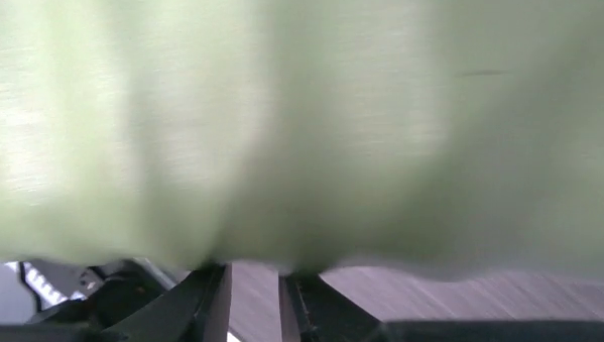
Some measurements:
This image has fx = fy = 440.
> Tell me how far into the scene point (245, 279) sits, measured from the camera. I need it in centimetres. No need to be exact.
It's roughly 38 centimetres from the lens.
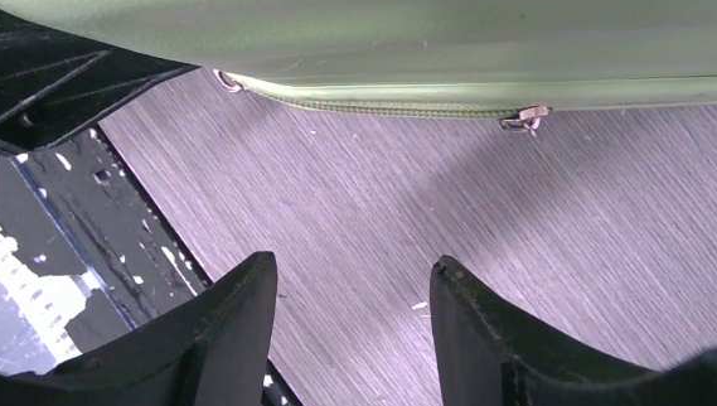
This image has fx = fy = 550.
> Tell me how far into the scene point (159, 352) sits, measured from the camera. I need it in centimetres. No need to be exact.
It's roughly 8 centimetres from the lens.
